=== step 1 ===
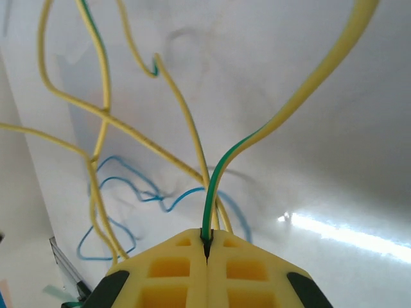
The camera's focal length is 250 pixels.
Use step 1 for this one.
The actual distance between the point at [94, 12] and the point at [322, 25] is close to 18.2 centimeters.
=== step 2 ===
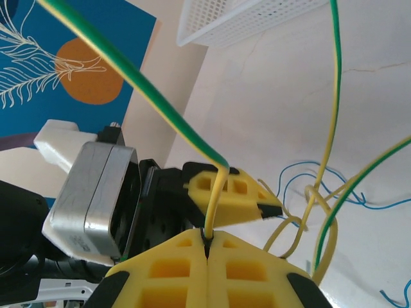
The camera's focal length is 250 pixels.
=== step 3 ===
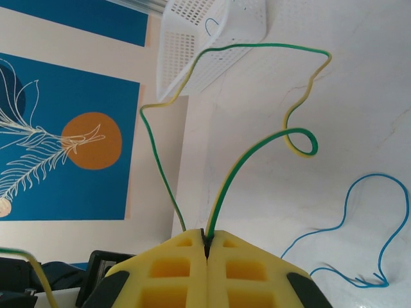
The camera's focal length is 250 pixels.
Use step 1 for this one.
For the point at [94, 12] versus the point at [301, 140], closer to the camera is the point at [301, 140].
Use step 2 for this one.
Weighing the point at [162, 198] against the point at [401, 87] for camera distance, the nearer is the point at [162, 198].
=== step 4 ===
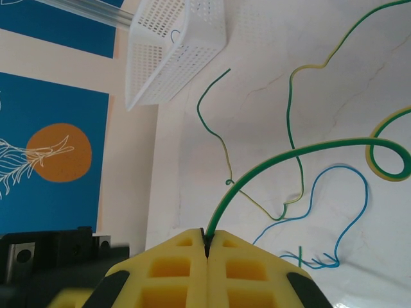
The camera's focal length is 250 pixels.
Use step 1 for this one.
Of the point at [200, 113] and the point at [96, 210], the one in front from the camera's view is the point at [200, 113].
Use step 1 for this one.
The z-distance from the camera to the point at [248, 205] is 13.6 centimeters.
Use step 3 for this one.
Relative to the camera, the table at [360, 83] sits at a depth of 27.1 centimeters.
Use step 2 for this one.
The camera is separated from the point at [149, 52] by 66.7 centimeters.
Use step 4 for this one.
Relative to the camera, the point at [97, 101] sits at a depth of 73.0 centimeters.
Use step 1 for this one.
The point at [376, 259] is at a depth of 9.6 centimeters.
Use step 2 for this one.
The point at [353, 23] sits 33.5 centimeters from the camera.
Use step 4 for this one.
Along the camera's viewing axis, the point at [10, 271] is 11.4 centimeters out.
